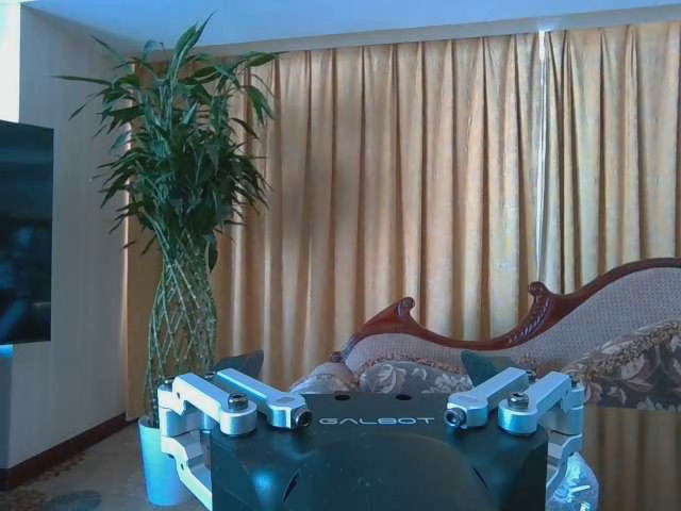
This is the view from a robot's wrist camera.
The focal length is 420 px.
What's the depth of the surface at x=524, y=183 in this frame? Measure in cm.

231 centimeters

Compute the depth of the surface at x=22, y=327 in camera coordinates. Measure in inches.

69 inches

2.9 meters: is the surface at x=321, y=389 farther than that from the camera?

No

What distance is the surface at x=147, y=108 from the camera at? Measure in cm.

179 centimeters

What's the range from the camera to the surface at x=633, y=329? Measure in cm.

165 centimeters

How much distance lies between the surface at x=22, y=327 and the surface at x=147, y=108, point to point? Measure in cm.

107 centimeters

